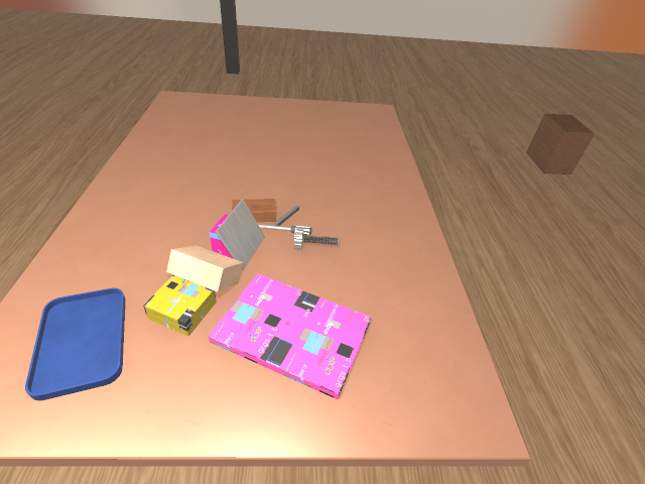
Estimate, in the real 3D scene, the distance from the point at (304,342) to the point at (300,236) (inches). 9.3 in.
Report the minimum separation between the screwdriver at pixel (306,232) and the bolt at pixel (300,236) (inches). 0.6 in.
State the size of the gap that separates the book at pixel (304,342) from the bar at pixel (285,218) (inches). 6.4 in.
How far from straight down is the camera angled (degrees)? 48°.
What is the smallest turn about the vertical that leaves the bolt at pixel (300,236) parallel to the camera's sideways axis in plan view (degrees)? 3°.
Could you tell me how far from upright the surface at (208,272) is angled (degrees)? 33°.
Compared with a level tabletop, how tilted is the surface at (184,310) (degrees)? 0°.
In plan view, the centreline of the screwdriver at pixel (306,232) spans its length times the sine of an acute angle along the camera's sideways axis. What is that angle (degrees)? 90°.
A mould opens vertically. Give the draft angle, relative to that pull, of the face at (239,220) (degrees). 28°.
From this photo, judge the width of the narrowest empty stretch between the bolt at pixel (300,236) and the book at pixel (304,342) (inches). 3.8 in.
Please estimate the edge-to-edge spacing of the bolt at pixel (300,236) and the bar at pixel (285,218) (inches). 2.3 in.
